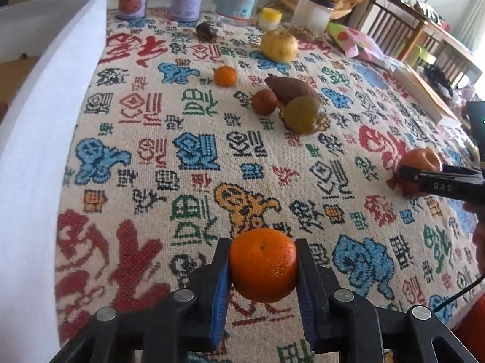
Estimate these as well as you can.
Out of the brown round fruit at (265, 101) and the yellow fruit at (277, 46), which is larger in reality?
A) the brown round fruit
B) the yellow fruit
B
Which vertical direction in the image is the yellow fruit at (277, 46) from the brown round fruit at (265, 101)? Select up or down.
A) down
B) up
B
